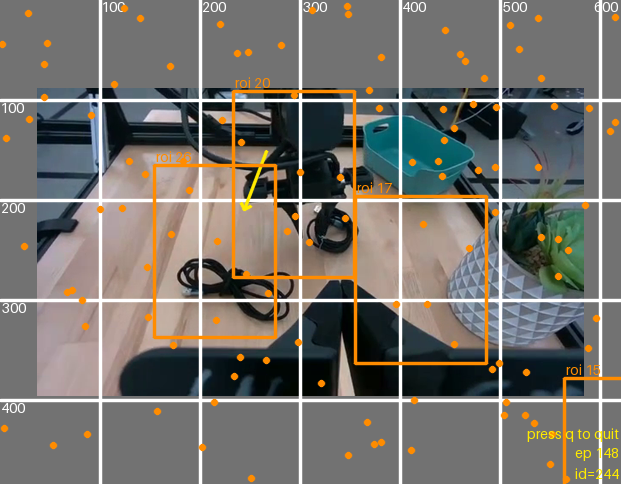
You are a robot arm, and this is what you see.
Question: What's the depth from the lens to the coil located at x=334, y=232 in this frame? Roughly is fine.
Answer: 0.46 m

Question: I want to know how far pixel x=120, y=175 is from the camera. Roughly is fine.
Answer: 0.53 m

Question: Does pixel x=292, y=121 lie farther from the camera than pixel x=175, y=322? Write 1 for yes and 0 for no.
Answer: 0

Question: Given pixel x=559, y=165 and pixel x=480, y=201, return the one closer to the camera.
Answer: Pixel x=480, y=201

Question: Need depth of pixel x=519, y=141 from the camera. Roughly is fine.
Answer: 2.52 m

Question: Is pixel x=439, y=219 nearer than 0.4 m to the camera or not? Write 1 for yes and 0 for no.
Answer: 0

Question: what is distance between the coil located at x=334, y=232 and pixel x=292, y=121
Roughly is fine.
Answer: 0.22 m

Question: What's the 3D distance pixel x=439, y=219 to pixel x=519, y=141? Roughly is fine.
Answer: 2.79 m

